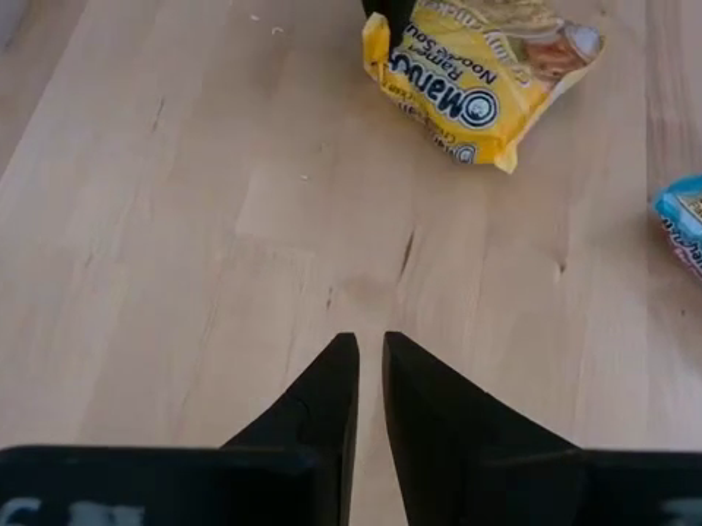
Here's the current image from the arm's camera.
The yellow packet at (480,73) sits 27.7cm from the camera.
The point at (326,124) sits 29.3cm from the camera.
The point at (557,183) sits 29.6cm from the camera.
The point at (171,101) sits 28.8cm from the camera.
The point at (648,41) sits 34.0cm from the camera.
